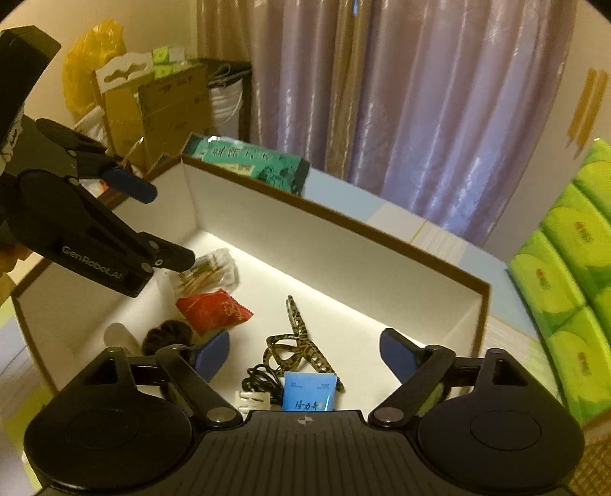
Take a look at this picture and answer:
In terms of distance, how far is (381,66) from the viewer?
930mm

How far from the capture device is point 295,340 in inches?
11.00

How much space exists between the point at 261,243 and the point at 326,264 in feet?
0.267

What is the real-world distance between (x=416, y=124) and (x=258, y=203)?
1102 mm

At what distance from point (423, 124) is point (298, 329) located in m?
1.130

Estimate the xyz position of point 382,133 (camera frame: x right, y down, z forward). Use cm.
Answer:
(35.6, -59.8, 117.8)

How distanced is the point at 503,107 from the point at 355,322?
1.054 metres

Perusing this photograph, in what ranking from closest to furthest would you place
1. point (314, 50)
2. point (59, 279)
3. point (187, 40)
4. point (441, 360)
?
point (441, 360) < point (59, 279) < point (314, 50) < point (187, 40)

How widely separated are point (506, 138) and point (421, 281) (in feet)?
3.443

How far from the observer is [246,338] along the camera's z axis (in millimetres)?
279

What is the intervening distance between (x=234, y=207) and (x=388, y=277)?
0.173m

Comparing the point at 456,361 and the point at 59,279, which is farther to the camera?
the point at 59,279

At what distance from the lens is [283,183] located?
0.413m

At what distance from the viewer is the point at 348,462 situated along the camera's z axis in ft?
0.144

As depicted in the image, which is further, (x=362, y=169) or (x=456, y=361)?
(x=362, y=169)

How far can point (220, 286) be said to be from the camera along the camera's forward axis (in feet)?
1.002

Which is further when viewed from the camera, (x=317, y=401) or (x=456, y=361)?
(x=317, y=401)

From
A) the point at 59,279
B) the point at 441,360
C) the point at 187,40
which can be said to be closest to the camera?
the point at 441,360

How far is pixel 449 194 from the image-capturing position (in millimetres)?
1157

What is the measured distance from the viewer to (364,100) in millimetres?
1076

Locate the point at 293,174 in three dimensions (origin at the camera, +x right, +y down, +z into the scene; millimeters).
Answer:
(-18, -145, 447)

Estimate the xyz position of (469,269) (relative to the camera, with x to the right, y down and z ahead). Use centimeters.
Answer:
(23.4, 0.8, 35.9)

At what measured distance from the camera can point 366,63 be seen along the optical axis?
3.110 feet
